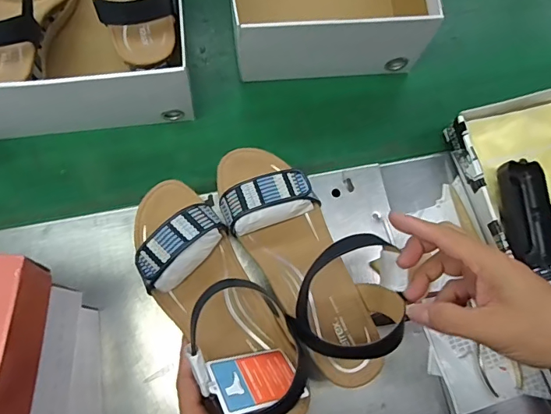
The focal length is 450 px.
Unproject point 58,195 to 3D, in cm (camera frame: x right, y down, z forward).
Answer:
(-23.5, -1.3, 47.8)

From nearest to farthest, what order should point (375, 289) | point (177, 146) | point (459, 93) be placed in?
point (375, 289), point (177, 146), point (459, 93)

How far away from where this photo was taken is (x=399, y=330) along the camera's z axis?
0.347 meters

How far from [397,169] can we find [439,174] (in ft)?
0.173

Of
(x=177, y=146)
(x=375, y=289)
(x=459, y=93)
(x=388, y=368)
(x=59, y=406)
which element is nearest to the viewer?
(x=59, y=406)

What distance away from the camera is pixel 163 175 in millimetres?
499

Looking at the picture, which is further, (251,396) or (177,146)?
(177,146)

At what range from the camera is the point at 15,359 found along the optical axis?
0.235 m

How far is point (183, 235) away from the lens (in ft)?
1.298

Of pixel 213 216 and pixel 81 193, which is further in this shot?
pixel 81 193

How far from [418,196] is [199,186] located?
0.245 meters

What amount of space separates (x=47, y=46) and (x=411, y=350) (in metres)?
0.524

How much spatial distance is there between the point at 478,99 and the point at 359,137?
0.559ft

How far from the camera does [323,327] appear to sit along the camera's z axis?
1.261 feet

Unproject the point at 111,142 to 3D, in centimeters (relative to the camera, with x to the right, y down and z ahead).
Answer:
(-18.7, -7.4, 50.1)

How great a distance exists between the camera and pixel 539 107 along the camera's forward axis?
50.2 centimetres

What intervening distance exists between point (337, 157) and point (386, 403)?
0.258 m

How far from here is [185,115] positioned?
0.498m

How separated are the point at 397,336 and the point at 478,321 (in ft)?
0.206

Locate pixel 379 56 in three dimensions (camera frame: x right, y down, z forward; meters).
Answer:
(0.126, -0.182, 0.537)

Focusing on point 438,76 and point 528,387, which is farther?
point 438,76

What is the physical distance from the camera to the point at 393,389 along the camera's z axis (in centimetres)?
44.7

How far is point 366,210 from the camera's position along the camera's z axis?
49.0 centimetres
